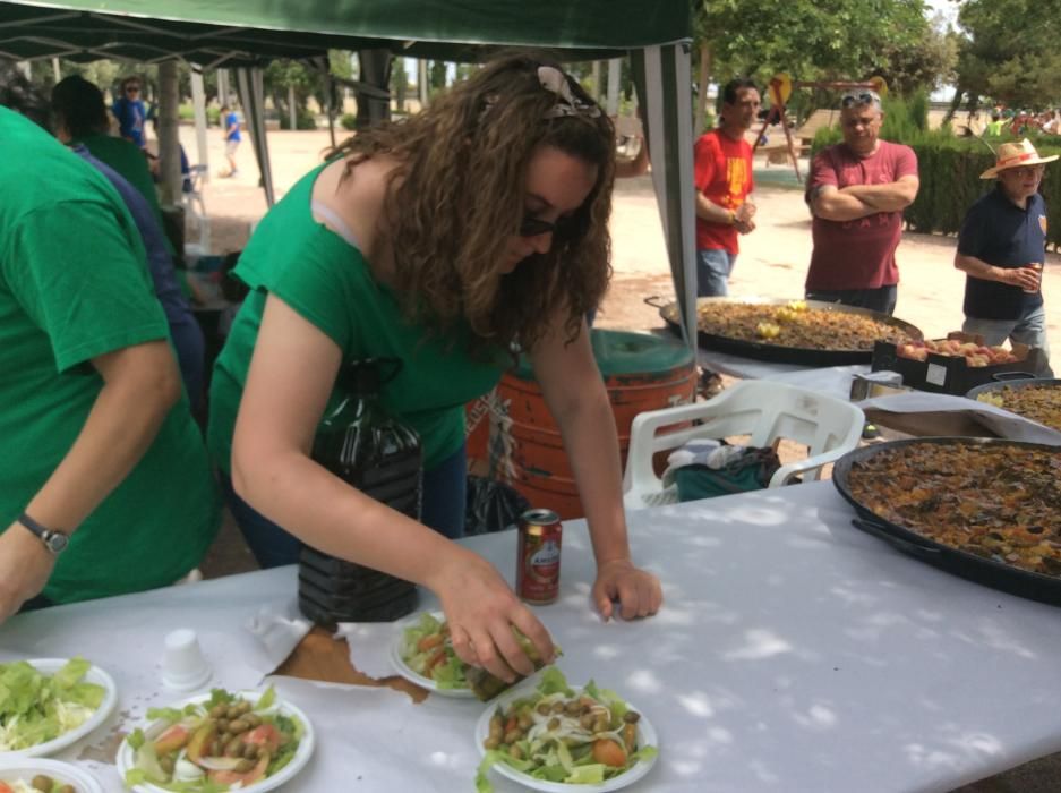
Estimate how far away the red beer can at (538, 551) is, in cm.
159.4
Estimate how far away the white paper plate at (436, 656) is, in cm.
136.0
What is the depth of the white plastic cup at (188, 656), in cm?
131.8
